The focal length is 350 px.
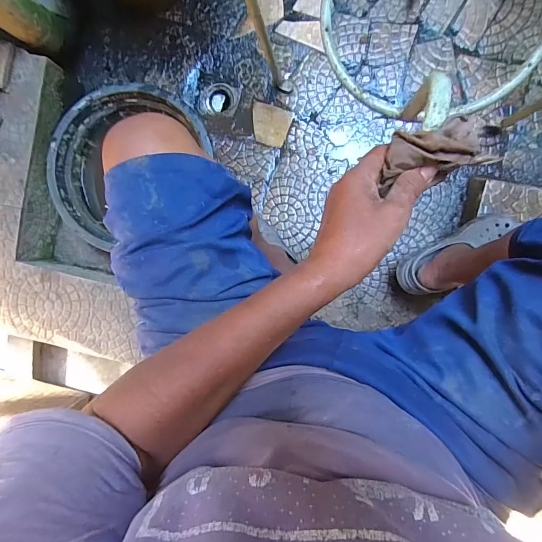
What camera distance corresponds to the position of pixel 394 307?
2.807 feet

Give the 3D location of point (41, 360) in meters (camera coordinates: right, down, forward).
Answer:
(-0.665, 0.260, 1.012)

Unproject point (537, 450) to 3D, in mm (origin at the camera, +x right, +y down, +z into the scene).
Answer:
(240, 162, 314)

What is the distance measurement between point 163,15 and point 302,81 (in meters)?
0.389

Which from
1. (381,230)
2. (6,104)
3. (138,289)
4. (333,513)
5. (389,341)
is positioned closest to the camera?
(333,513)

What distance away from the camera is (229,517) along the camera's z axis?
0.177 metres

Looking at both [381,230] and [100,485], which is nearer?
[100,485]

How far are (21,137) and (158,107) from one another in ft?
1.025

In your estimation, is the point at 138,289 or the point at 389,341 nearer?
the point at 138,289

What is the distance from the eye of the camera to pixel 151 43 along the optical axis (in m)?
0.886

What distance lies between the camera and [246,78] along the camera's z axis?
2.903 feet

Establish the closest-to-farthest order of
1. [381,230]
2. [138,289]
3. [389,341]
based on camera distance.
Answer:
[381,230], [138,289], [389,341]

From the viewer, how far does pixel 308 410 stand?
0.296 meters

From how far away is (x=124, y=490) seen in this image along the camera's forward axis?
220mm

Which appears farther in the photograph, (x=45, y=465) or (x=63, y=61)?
(x=63, y=61)

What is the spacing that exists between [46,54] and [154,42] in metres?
0.250

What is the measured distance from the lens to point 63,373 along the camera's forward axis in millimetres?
1029

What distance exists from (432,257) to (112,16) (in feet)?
3.221

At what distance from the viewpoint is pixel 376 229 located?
0.282 meters

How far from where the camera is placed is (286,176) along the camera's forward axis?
2.887ft

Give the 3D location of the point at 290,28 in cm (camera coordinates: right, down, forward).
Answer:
(4.7, -59.5, 85.4)

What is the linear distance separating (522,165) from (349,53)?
0.491 m

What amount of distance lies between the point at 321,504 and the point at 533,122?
3.206ft
